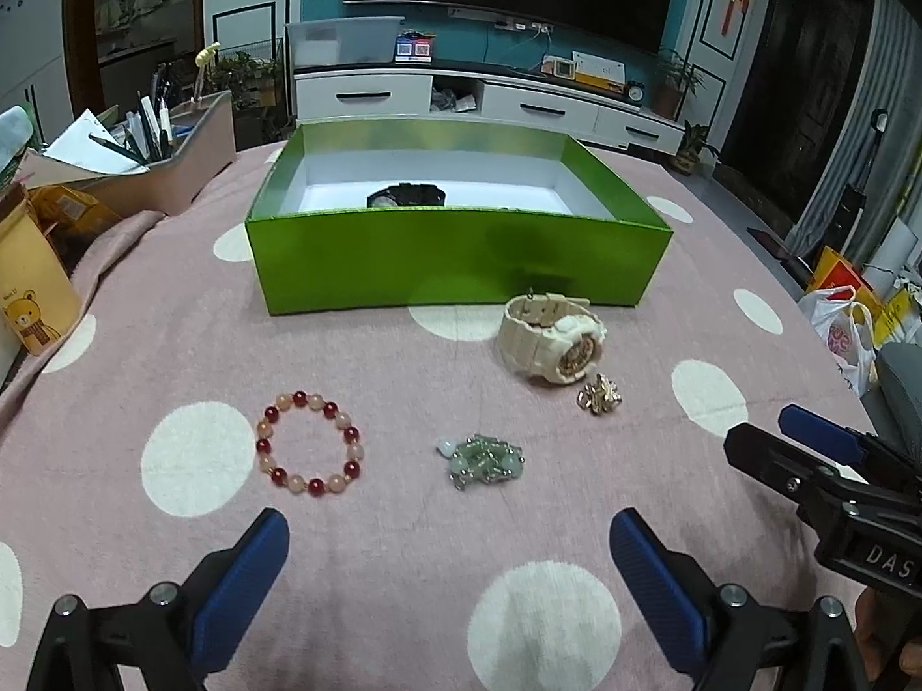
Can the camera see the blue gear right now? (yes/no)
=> no
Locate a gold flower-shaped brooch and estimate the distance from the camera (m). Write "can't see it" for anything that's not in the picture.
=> (x=601, y=396), 0.216 metres
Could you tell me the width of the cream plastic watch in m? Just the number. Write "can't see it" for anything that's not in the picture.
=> 0.061
